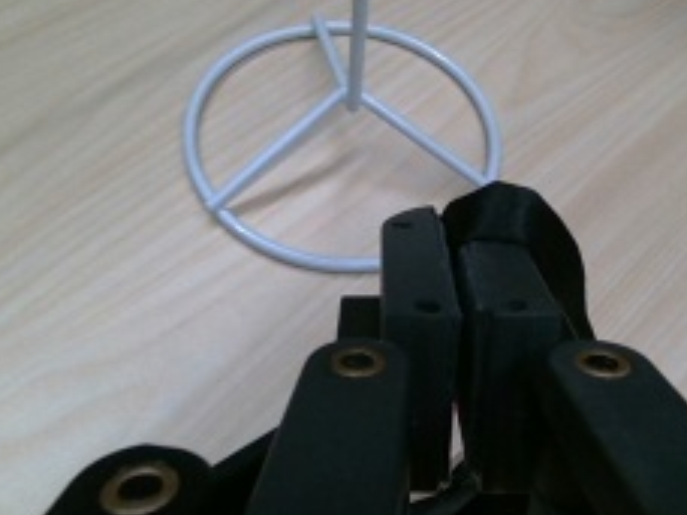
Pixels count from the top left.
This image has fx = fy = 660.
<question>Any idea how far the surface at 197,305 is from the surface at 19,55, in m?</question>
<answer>0.154</answer>
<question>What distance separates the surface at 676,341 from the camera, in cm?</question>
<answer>25.0</answer>
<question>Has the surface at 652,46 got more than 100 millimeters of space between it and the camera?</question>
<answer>yes</answer>
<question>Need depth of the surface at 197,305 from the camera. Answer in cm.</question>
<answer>24.9</answer>
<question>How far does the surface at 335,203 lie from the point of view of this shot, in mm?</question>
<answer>275</answer>
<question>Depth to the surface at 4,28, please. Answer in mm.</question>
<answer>315</answer>
